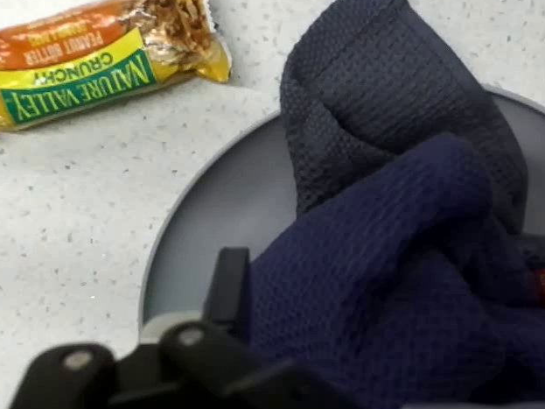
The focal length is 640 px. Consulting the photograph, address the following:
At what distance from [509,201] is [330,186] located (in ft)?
0.294

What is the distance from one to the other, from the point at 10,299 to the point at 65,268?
35 mm

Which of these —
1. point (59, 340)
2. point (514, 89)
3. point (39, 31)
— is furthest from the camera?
point (59, 340)

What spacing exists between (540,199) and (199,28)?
0.184 m

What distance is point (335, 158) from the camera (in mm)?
276

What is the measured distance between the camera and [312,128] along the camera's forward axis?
0.276 metres

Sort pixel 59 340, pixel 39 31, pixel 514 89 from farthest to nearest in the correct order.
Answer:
pixel 59 340
pixel 514 89
pixel 39 31

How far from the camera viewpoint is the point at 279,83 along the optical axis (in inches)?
11.80

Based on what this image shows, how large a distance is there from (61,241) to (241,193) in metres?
0.095

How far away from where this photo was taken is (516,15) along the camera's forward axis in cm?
28.8

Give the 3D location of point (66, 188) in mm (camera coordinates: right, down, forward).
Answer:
(-101, -8, 318)

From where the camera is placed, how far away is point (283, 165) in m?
0.307

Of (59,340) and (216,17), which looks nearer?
(216,17)

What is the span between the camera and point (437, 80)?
277 millimetres

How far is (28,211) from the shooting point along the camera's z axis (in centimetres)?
32.2

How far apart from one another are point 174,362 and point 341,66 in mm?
197

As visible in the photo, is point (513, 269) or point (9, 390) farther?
point (9, 390)

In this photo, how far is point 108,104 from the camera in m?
0.304

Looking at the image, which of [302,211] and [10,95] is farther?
[302,211]

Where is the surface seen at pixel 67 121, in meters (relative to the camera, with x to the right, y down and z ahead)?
(-0.097, -0.039, 0.307)

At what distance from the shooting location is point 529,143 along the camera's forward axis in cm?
30.2

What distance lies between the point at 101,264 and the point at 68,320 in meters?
0.038

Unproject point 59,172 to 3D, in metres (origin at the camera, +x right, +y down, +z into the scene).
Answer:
(-0.103, -0.016, 0.315)
